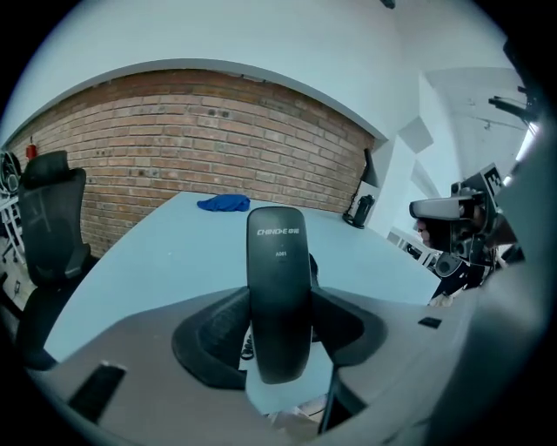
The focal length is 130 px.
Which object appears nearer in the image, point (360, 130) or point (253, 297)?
point (253, 297)

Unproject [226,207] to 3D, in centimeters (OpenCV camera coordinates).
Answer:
(-20.7, -5.5, 50.7)

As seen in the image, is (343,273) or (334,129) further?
(334,129)

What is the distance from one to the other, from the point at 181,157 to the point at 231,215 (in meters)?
0.460

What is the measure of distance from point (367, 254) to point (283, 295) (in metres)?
0.500

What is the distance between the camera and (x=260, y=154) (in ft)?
2.215

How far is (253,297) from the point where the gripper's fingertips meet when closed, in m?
0.033

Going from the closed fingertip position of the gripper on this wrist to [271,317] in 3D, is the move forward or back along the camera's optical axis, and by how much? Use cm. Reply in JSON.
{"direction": "back", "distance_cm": 2.4}

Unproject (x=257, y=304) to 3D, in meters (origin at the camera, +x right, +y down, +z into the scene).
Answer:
(-0.016, 0.062, 0.088)

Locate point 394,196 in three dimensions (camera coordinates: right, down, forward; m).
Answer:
(0.942, -0.202, 0.846)

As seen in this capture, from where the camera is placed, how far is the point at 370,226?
89.6 centimetres

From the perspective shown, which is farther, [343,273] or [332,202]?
[332,202]

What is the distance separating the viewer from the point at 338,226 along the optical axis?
68.8 centimetres

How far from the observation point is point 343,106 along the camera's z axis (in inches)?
21.58

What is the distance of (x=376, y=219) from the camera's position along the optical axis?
88.5 centimetres

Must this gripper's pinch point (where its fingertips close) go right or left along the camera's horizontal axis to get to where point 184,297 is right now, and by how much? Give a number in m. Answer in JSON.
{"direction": "left", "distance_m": 0.162}

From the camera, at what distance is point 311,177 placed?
81.3 cm

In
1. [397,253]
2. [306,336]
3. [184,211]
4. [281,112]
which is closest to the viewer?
[306,336]

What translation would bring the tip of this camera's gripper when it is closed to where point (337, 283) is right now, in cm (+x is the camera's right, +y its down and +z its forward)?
(13.3, 9.5, 17.1)

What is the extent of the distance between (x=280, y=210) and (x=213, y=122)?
738 millimetres

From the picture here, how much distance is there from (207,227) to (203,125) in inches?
21.84

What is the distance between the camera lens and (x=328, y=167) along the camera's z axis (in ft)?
2.669

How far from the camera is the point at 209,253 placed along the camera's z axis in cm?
28.5

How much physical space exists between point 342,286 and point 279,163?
26.80 inches

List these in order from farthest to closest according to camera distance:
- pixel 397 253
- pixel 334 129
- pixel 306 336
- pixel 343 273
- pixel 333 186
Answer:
pixel 333 186 > pixel 334 129 > pixel 397 253 > pixel 343 273 > pixel 306 336

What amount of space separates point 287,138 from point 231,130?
308mm

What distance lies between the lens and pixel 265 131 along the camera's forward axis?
0.625 meters
